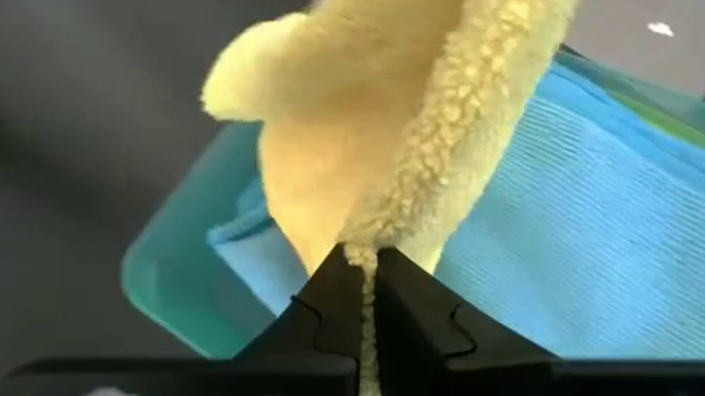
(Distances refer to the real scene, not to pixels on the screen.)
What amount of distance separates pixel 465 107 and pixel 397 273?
38 millimetres

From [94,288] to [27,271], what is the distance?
0.146ft

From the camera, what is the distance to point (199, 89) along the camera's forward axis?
0.936 ft

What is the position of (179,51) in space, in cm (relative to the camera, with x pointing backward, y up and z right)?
(-29.5, 9.5, -11.3)

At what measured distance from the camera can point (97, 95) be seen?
28.8 centimetres

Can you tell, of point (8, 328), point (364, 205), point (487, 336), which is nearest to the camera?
point (487, 336)

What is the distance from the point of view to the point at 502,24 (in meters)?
0.098

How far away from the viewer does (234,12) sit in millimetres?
302

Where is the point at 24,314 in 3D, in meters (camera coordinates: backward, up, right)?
(-0.246, -0.065, -0.180)

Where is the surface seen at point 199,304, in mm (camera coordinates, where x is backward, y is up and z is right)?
(-242, -56, -80)

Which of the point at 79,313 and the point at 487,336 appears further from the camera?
the point at 79,313

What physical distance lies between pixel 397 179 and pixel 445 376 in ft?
0.157

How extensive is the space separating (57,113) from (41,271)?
0.102 m

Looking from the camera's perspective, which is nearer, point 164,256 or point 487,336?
point 487,336

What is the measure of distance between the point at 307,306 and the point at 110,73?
0.285m

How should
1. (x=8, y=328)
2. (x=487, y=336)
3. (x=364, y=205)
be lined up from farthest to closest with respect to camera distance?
(x=8, y=328) → (x=364, y=205) → (x=487, y=336)

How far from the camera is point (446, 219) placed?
107 mm

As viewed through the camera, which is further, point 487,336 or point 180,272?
point 180,272

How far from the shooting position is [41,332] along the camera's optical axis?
0.796ft

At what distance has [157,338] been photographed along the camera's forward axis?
0.780 feet

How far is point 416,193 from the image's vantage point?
0.099 m

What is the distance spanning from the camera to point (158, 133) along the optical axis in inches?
10.91
